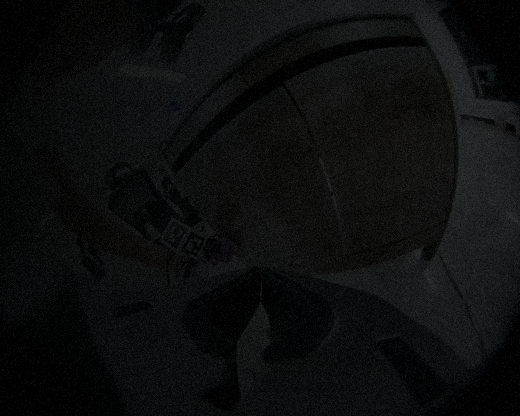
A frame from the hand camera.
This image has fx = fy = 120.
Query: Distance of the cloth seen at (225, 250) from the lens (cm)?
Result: The estimated depth of the cloth seen at (225, 250) from the camera is 40.0 centimeters.
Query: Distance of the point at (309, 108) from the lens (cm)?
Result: In this image, the depth of the point at (309, 108) is roughly 17.6 centimeters.
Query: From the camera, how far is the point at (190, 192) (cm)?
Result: The point at (190, 192) is at a depth of 35.6 centimeters.
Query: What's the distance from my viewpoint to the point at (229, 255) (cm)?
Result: The camera depth at the point at (229, 255) is 40.6 centimeters.
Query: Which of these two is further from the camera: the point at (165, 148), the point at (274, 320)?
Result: Looking at the point at (165, 148) and the point at (274, 320), the one further back is the point at (165, 148).
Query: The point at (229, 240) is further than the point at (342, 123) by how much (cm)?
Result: Relative to the point at (342, 123), the point at (229, 240) is further back by 23.6 centimeters.
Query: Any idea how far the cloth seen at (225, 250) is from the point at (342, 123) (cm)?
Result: Taking depth into account, the cloth seen at (225, 250) and the point at (342, 123) are 45.9 centimeters apart.
